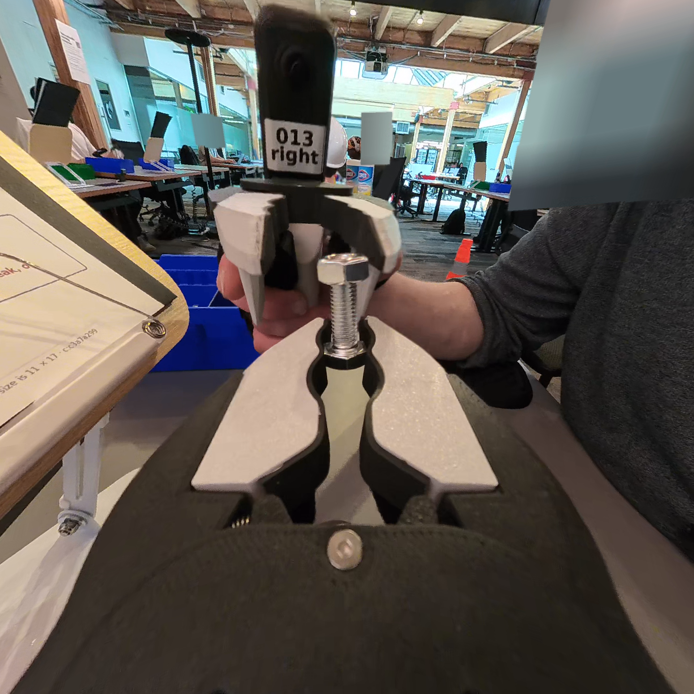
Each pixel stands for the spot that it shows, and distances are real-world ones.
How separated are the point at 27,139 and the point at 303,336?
2.733 metres

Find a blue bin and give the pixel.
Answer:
(202, 326)

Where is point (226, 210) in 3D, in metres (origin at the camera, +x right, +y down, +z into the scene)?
(-0.048, -0.054, 0.116)

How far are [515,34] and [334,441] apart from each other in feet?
24.488

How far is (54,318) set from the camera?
5.48 inches

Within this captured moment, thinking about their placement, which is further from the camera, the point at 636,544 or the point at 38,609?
the point at 636,544

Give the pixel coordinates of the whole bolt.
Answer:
(343,308)

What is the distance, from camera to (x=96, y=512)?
239 mm

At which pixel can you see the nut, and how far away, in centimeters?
(343,350), 11.0 centimeters

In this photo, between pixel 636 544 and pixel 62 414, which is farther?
pixel 636 544

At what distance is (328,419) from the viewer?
1.143 ft

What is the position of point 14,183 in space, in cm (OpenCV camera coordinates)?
(-18.8, -9.2, 16.4)

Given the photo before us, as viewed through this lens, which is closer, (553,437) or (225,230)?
(225,230)

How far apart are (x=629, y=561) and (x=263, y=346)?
344mm

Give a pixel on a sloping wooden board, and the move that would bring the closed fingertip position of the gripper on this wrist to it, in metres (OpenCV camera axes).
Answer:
[75,311], offset (-0.138, -0.007, 0.006)

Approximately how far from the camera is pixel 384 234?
0.350 ft

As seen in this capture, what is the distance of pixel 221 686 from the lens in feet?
0.120

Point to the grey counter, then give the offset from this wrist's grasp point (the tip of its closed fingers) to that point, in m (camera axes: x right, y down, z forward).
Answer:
[161, 398], offset (-0.227, 0.074, 0.215)

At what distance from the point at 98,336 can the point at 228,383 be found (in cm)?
10.9

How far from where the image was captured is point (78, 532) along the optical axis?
222 millimetres

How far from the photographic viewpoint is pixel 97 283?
0.167 meters

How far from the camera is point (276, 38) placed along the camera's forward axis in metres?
0.154
